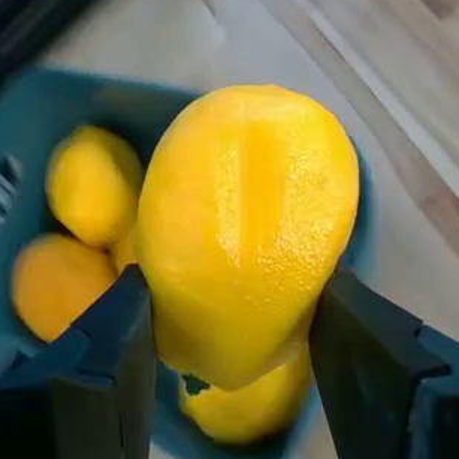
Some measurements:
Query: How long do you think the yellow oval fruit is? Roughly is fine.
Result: Roughly 63 mm.
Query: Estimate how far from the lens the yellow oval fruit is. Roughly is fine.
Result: Roughly 88 mm.
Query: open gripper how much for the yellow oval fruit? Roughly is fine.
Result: Roughly 41 mm.
